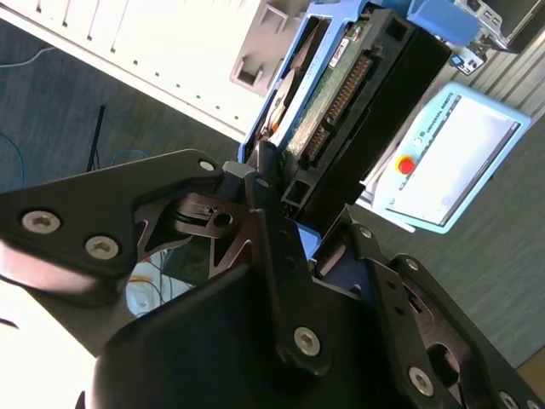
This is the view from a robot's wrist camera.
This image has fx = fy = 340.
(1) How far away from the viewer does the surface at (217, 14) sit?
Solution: It's about 56.0 centimetres away.
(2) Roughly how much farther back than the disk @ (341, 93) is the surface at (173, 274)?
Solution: My estimate is 131.2 centimetres.
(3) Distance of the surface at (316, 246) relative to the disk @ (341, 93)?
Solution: The distance is about 5.7 centimetres.
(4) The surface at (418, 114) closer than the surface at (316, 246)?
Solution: No.
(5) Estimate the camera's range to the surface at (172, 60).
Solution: It's about 59.1 centimetres away.
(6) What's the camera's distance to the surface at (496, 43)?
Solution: The camera is 46.7 centimetres from the surface at (496, 43).
